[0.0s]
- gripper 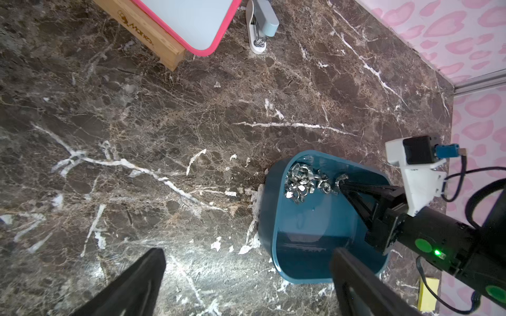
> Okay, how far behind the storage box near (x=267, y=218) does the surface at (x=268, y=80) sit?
5.7 cm
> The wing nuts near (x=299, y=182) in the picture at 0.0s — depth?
29.8 cm
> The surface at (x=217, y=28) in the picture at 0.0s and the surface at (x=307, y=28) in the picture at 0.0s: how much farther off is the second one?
15.9 cm
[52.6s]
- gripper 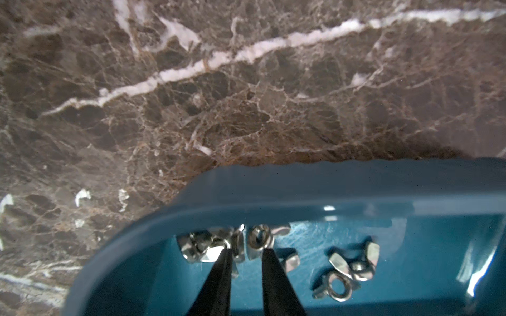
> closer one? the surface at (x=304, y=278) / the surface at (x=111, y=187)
the surface at (x=111, y=187)
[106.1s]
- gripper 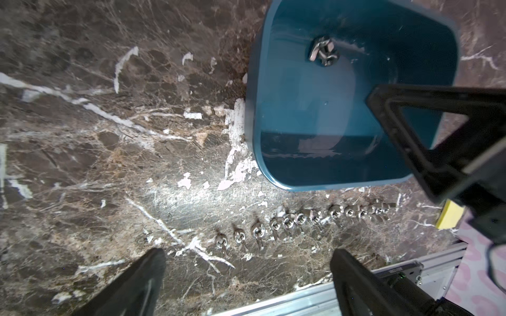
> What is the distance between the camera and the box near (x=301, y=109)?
21.8 cm
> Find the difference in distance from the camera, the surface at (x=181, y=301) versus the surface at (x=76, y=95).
8.8 cm
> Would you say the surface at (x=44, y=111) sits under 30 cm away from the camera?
yes
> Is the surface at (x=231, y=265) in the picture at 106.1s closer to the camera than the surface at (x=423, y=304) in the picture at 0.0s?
yes
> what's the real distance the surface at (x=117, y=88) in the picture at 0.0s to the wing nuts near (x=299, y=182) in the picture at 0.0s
28.3 cm
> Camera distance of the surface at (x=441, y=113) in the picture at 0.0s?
52.6 cm
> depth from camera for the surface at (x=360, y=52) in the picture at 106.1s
22.6 cm
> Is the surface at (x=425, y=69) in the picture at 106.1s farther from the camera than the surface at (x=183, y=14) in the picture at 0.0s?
yes
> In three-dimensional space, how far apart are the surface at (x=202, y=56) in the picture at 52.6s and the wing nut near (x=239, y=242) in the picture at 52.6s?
10.2 cm
